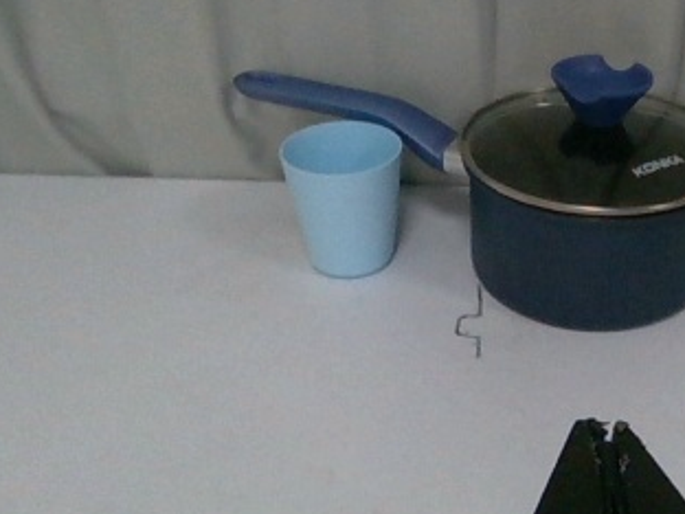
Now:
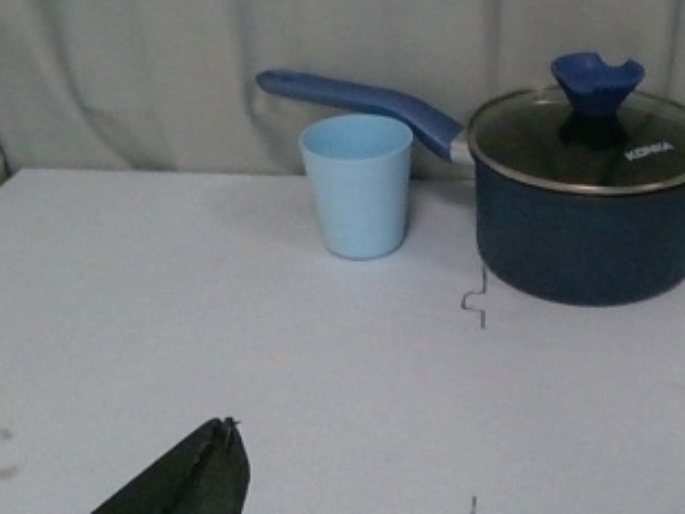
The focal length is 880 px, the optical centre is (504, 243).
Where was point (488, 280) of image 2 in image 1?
[484, 301]
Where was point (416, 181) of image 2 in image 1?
[406, 188]
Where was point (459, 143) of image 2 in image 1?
[453, 153]
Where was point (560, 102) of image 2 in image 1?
[561, 106]
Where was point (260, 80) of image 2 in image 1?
[238, 83]
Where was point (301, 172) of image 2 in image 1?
[284, 180]
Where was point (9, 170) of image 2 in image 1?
out of view
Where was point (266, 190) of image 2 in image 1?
[247, 199]
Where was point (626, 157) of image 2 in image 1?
[634, 172]
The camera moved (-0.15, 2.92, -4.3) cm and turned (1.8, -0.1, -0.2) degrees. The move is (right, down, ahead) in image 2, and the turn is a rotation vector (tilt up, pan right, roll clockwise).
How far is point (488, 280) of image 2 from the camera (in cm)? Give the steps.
Same point in image 1: (484, 301)
Lens distortion: small
With the camera's turn undone = (484, 301) rotated by (-1.8, 0.1, 0.2) degrees = (485, 329)
Disparity in y = 329 - 280 = 49 px
Pixels from centre = 329 - 243 = 86 px
Depth = (focal length * move down - pixels from centre * move ahead) / disparity = (880 * 2.92 - 86 * (-4.3)) / 49 = (2569.6 - (-369.8)) / 49 = 2939.4 / 49 = 60.0 cm
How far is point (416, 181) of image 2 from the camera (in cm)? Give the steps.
Same point in image 1: (406, 188)
Lens distortion: small
With the camera's turn undone = (406, 188) rotated by (-1.8, 0.1, 0.2) degrees = (408, 215)
Disparity in y = 215 - 181 = 34 px
Pixels from centre = 215 - 243 = -28 px
Depth = (focal length * move down - pixels from centre * move ahead) / disparity = (880 * 2.92 - (-28) * (-4.3)) / 34 = (2569.6 - 120.4) / 34 = 2449.2 / 34 = 72.0 cm
